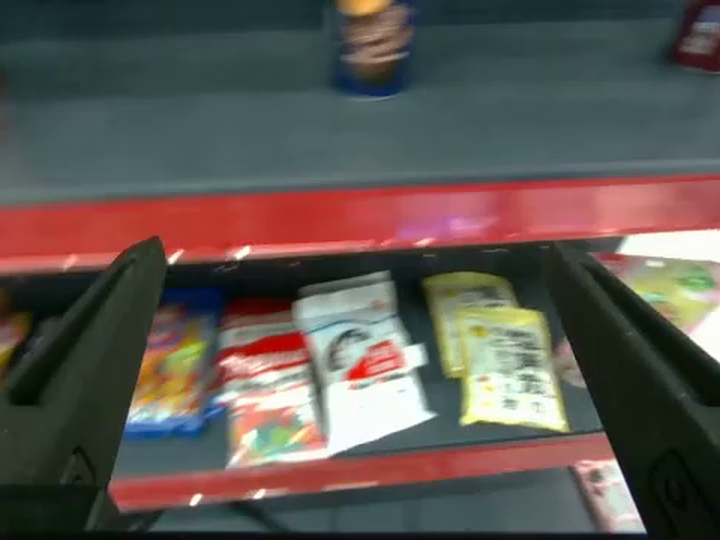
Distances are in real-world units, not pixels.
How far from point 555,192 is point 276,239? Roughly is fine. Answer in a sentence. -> The segment joining point 276,239 and point 555,192 has a length of 0.19 m.
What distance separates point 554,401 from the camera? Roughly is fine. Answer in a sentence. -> From the viewpoint of this photo, point 554,401 is 0.68 m away.
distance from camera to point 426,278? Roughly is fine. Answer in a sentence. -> Point 426,278 sits 0.82 m from the camera.
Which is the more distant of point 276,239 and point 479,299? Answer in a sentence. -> Seen from the camera, of point 276,239 and point 479,299 the further one is point 479,299.
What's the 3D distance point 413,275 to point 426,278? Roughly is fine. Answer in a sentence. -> Between point 413,275 and point 426,278, the distance is 0.02 m.
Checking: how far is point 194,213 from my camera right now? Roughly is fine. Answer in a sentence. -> The distance between the camera and point 194,213 comes out to 0.31 m.
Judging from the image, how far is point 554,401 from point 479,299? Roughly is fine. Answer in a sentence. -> Between point 554,401 and point 479,299, the distance is 0.19 m.
